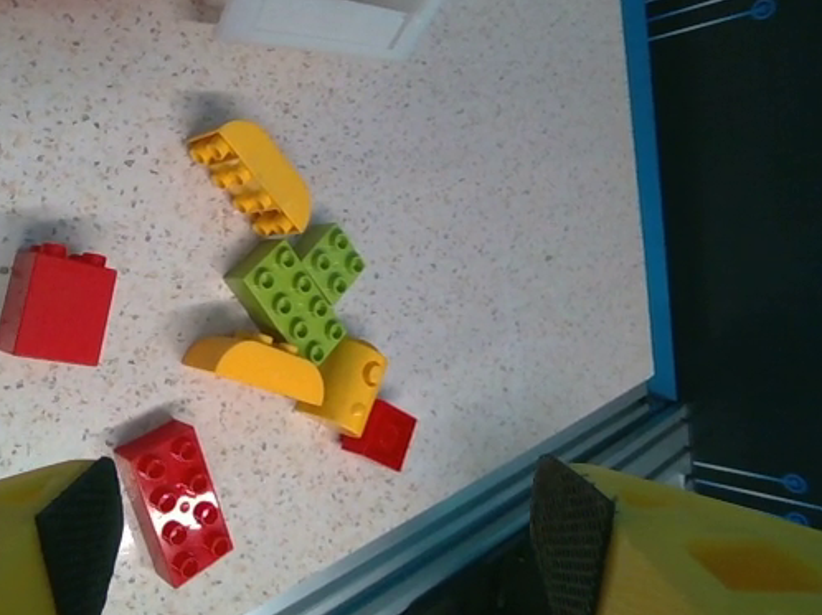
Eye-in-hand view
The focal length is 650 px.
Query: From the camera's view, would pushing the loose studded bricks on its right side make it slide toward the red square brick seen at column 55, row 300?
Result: Yes.
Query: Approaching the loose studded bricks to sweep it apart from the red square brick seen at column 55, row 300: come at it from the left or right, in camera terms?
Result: Left.
